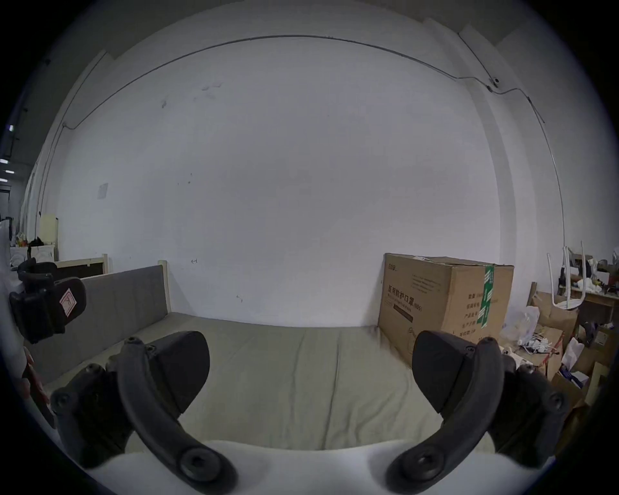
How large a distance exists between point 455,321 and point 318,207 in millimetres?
933

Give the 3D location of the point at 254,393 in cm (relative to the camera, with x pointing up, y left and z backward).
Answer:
(-52.0, 19.7, -50.1)

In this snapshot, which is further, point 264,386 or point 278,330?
point 278,330

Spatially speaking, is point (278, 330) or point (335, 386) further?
point (278, 330)

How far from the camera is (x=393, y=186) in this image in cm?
109.3

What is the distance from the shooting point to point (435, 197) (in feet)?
3.60

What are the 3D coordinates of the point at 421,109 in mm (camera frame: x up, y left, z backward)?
(1154, -933, -1049)

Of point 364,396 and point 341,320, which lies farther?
point 341,320

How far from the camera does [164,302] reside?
1002 millimetres

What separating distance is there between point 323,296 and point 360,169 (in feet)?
2.78

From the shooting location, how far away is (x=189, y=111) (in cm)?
100.7

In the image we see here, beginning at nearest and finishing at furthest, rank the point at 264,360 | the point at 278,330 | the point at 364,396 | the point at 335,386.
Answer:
the point at 364,396 < the point at 335,386 < the point at 264,360 < the point at 278,330

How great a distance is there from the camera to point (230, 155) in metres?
1.06

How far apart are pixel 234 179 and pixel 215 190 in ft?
0.48

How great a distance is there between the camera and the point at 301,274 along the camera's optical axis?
3.621 feet

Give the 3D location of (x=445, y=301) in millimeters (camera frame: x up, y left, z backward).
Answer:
(-196, -497, -530)

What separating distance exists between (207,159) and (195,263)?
0.72m

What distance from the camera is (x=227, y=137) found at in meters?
1.05

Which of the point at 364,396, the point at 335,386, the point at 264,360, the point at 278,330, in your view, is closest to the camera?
the point at 364,396

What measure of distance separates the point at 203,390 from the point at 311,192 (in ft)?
3.72

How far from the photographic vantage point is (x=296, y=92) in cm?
104.8

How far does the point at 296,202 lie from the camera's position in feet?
3.56

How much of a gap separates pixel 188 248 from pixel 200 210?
271 millimetres
